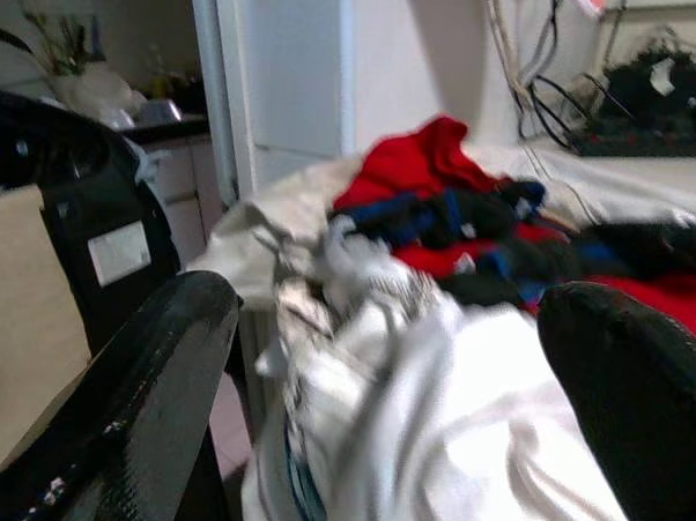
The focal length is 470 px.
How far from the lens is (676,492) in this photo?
0.214 ft

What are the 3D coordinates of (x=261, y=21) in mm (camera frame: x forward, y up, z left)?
(444, 231, 83)

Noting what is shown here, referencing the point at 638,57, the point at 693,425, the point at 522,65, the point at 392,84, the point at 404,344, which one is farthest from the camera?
the point at 638,57

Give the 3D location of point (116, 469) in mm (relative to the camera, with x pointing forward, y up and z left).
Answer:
(57, -25, 28)

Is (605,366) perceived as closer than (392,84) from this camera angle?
Yes

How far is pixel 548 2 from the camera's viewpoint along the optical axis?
0.66 m

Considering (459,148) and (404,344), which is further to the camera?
(459,148)

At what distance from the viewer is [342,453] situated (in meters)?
0.24

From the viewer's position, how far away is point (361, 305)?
0.26 meters

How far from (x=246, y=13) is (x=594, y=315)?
0.47 m

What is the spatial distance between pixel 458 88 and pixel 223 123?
28.1cm

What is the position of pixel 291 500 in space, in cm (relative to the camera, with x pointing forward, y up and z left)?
(29.4, -15.0, 3.5)

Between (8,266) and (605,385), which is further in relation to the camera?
(8,266)

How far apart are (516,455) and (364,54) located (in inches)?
14.06

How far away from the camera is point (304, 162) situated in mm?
470

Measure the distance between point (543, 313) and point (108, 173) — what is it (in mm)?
499

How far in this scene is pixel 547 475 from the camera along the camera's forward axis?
0.16 m

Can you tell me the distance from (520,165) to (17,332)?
484mm

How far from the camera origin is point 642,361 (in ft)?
0.23

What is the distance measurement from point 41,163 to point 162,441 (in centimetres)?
59.8

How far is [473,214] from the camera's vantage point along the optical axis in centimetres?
34.1

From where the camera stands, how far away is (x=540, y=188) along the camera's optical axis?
1.132 ft

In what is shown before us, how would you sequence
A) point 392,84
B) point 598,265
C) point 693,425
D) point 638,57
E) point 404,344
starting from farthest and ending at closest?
point 638,57, point 392,84, point 598,265, point 404,344, point 693,425
